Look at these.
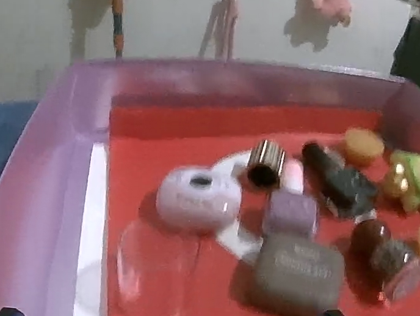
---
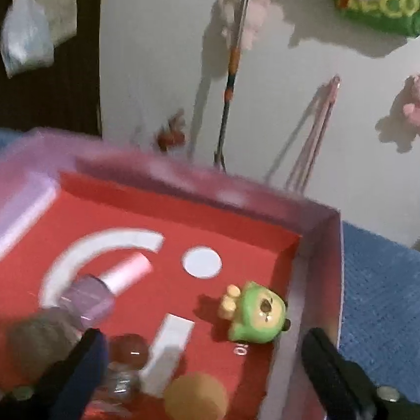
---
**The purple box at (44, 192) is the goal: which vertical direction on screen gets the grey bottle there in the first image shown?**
Up

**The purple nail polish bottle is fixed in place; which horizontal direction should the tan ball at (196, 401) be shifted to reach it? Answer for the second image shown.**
Left

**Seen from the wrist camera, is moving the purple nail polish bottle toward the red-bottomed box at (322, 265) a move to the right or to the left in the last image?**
Right

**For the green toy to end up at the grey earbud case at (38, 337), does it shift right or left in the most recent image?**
Left

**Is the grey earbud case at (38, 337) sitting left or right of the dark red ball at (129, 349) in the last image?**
Left

